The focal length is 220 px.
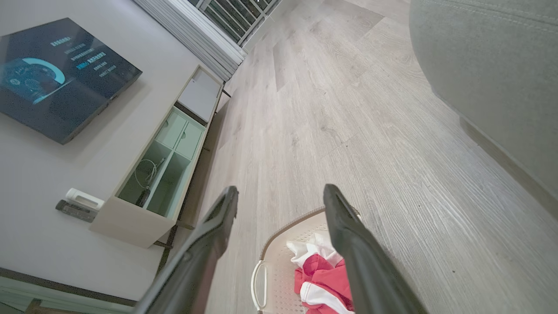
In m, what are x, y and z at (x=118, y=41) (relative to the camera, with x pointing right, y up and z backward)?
(-1.696, 1.234, -2.251)

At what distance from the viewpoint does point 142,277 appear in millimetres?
1343

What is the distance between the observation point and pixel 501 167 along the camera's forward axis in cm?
42.1

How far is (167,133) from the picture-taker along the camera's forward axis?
1.63 meters

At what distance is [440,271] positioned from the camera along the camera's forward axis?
0.41m

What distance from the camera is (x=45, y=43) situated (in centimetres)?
150.6

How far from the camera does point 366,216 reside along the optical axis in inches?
23.13

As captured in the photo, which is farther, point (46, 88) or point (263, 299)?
point (46, 88)

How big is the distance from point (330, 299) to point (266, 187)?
0.65 m

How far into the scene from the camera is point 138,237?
1324mm

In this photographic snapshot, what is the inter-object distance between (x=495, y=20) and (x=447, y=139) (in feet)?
1.28

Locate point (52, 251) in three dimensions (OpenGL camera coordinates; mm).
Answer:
(-1179, -491, -1087)

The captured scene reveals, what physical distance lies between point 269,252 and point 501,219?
1.622 feet

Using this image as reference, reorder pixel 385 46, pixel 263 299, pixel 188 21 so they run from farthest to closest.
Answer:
1. pixel 188 21
2. pixel 385 46
3. pixel 263 299

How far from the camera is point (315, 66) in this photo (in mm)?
1392

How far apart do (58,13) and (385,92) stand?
2824 mm

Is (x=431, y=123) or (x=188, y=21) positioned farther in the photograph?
(x=188, y=21)

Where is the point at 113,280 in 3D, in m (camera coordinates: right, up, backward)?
(-0.948, -0.704, -1.220)

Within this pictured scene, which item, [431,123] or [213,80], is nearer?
[431,123]

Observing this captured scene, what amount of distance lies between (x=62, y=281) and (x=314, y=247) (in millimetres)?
1355

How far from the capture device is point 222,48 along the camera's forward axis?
344.8 centimetres

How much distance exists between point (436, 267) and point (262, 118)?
1.35 metres

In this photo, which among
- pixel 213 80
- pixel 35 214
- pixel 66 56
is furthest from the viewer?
pixel 213 80
